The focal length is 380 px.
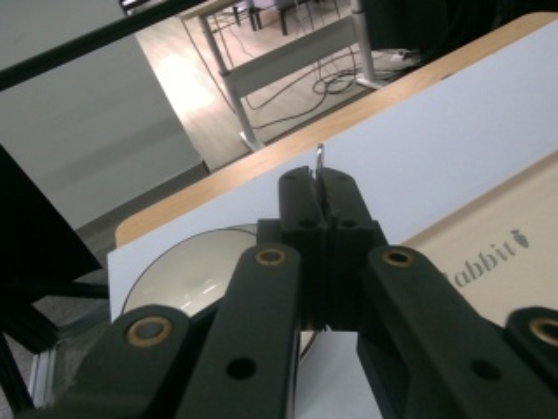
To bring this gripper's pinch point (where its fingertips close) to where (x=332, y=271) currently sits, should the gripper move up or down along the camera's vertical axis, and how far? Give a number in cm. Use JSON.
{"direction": "down", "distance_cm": 1.9}

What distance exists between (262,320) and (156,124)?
1.861 meters

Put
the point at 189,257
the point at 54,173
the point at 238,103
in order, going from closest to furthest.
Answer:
1. the point at 189,257
2. the point at 54,173
3. the point at 238,103

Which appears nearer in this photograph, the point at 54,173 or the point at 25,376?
the point at 25,376

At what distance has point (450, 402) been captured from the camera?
0.157ft

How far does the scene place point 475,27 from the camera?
1790mm

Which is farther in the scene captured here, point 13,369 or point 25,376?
point 25,376

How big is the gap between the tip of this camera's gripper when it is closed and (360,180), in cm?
32.1

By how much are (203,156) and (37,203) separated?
1.070 metres

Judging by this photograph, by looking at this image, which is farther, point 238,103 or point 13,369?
point 238,103

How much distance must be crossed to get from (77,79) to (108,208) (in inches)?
23.53

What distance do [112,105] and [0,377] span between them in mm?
1094

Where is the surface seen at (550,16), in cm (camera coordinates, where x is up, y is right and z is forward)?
(34.4, 48.4, 65.8)

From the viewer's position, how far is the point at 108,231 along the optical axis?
1.811m

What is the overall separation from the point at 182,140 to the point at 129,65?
0.406 metres

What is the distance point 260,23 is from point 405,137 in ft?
11.891

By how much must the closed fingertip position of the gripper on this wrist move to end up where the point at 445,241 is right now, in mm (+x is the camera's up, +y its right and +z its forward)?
(-31, 131, 203)

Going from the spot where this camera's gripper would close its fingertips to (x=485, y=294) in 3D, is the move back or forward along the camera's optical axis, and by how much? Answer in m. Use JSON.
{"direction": "forward", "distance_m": 0.159}

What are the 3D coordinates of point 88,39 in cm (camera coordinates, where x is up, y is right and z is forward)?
(43.8, -49.1, 98.0)

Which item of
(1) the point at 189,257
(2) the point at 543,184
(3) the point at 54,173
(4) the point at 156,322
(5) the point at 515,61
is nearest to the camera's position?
(4) the point at 156,322

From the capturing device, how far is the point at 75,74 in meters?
1.551

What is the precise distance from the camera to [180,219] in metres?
0.469

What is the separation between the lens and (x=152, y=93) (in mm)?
1717

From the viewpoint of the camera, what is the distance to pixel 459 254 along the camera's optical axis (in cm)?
29.9

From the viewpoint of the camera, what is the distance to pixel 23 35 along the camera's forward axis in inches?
58.76

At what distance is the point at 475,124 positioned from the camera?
17.01 inches

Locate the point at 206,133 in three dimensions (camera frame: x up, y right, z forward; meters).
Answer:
(0.478, -0.454, 2.396)
